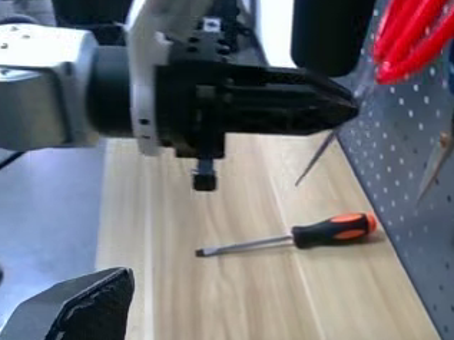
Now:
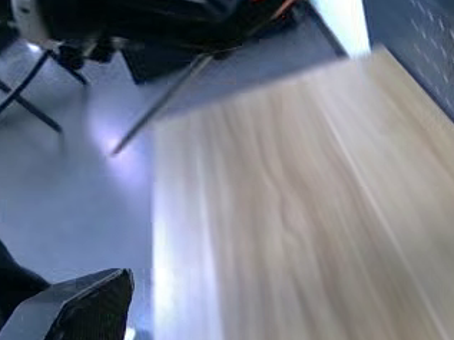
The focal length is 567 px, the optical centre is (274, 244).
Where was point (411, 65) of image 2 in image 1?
[349, 152]
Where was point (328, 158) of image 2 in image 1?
[268, 221]
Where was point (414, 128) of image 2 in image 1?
[344, 212]
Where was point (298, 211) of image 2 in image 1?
[235, 264]
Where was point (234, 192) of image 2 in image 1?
[179, 231]
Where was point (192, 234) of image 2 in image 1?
[135, 262]
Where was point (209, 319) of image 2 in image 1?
out of view
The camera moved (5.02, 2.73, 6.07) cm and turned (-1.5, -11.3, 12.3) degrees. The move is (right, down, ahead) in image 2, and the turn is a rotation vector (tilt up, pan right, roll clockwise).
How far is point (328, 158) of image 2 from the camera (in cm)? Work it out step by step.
Same point in image 1: (268, 221)
Lens distortion: small
With the camera's turn undone = (268, 221) rotated by (1.5, 11.3, -12.3) degrees = (374, 195)
Parallax in x = 374 − 328 = 46 px
Pixels from centre = 374 − 274 = 100 px
Depth = (focal length × move right − pixels from centre × move ahead) ÷ parallax = (567 × 5.02 − 100 × 6.07) ÷ 46 = (2846.34 − 607) ÷ 46 = 2239.34 ÷ 46 = 48.7 cm
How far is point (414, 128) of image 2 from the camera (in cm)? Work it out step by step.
Same point in image 1: (344, 212)
Lens distortion: small
With the camera's turn undone = (344, 212) rotated by (1.5, 11.3, -12.3) degrees = (451, 168)
Parallax in y = 168 − 128 = 40 px
Pixels from centre = 168 − 244 = -76 px
Depth = (focal length × move down − pixels from centre × move ahead) ÷ parallax = (567 × 2.73 − (-76) × 6.07) ÷ 40 = (1547.91 − (-461.32)) ÷ 40 = 2009.23 ÷ 40 = 50.2 cm
